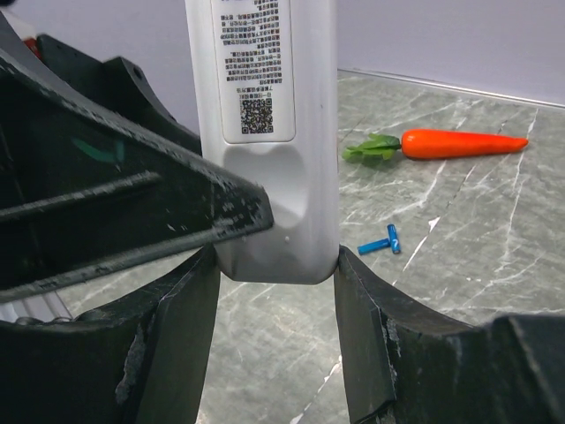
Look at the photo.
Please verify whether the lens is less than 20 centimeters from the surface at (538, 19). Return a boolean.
False
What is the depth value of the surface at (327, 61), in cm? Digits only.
11.0
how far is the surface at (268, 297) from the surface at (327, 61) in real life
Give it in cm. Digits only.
39.2
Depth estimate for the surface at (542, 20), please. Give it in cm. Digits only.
50.4
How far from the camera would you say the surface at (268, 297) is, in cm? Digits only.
46.4
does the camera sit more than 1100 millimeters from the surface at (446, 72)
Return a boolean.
False
